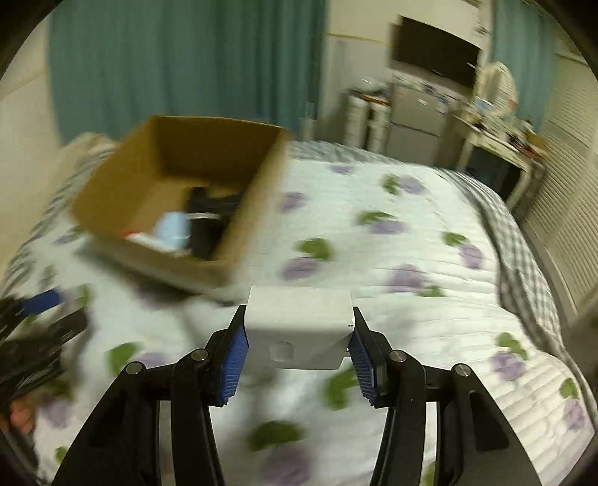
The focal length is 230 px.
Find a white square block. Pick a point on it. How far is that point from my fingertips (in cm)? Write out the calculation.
Where the fingertips would meet: at (300, 314), depth ~ 12.9 cm
White square block: at (299, 329), depth ~ 10.0 cm
Ahead = object depth - fingertip depth = 10.0 - 12.9 = -2.9 cm
Right of the fingertips ~ -0.1 cm
Down from the fingertips ~ -0.1 cm
Straight-line distance = sqrt(ahead**2 + right**2 + down**2) = sqrt((-2.9)**2 + (-0.1)**2 + (-0.1)**2) = 2.9 cm
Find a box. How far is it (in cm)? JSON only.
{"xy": [179, 202], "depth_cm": 30.0}
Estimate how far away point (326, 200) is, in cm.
31.7
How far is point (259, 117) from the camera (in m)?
1.880
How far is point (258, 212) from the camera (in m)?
0.216
